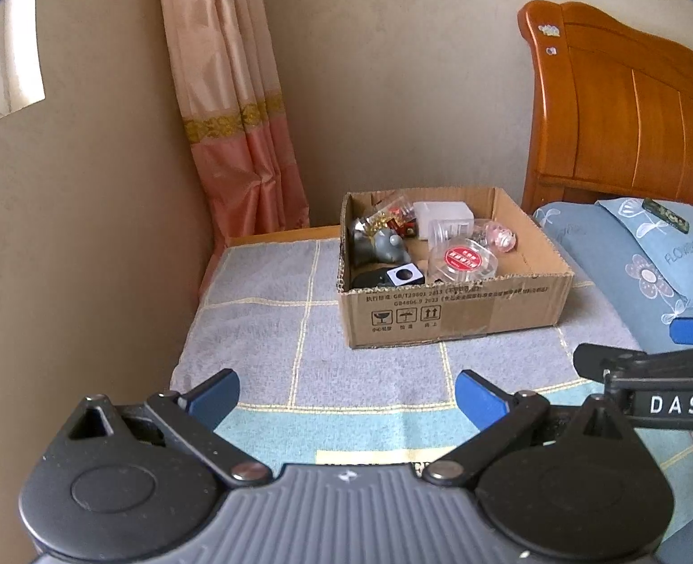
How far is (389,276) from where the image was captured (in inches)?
13.46

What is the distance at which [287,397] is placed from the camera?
0.31 m

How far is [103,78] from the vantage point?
0.38 meters

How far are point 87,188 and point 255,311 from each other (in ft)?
1.18

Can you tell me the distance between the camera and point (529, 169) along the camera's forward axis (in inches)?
33.37

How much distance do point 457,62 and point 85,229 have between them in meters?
0.99

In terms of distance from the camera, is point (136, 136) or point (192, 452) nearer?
point (192, 452)

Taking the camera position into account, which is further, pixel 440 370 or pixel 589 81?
pixel 589 81

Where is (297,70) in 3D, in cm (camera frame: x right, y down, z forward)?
(-14.3, -61.9, 83.4)

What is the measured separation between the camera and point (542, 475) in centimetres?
5.0

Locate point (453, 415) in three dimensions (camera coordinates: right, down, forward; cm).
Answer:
(9.8, 12.1, 27.8)

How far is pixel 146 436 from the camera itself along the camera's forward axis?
81 millimetres

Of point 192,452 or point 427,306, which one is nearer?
point 192,452

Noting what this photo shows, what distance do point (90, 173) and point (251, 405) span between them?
0.46m

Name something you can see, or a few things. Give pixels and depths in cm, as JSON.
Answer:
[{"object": "grey figurine", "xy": [381, 247], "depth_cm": 41.8}, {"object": "small black-and-white cube", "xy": [403, 274], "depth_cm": 35.1}, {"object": "white box", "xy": [442, 215], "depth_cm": 46.5}, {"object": "curtain", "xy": [244, 126], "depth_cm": 63.9}, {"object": "red label", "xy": [462, 260], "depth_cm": 36.7}, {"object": "grey checked towel", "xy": [271, 333], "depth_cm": 37.9}]

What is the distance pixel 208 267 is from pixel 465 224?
25.15 inches

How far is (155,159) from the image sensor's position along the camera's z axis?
1.891 ft

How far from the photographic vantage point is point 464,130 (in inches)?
35.77
